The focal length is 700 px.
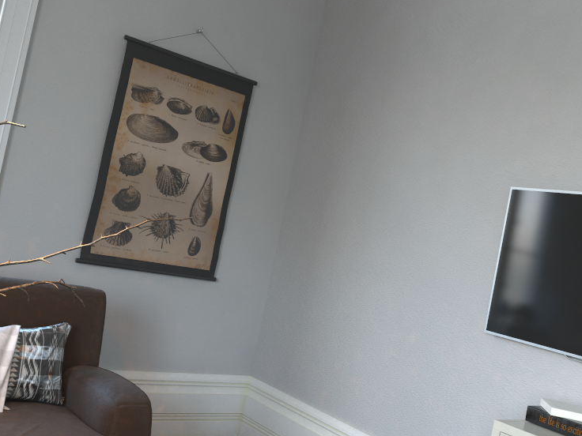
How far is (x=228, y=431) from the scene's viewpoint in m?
4.02

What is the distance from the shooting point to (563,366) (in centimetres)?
259

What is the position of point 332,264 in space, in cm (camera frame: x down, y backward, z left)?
(25, -372, -22)

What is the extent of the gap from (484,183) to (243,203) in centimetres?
147

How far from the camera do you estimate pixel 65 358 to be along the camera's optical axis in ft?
9.19

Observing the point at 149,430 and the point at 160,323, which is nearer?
the point at 149,430

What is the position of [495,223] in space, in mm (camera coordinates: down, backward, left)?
(22, -2940, -864)

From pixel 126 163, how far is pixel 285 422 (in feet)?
5.20

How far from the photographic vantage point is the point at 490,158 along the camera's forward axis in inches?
119

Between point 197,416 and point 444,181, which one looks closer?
point 444,181

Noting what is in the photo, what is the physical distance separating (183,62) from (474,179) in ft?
5.28

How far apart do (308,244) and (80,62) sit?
1523 mm

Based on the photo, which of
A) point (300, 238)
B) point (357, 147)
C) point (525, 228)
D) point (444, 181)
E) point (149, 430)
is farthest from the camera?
point (300, 238)

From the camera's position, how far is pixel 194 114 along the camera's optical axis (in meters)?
3.70

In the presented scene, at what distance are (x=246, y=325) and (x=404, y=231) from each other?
4.00 ft

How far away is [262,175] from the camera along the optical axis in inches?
159

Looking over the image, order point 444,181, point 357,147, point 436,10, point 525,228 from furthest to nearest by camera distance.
point 357,147
point 436,10
point 444,181
point 525,228

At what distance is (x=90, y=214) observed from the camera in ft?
11.3

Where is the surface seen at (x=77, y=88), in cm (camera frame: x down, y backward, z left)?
(-62, -337, 102)

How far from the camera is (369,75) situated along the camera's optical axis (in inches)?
148

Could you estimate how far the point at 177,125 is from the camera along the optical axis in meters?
3.65

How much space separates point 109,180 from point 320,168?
117 cm
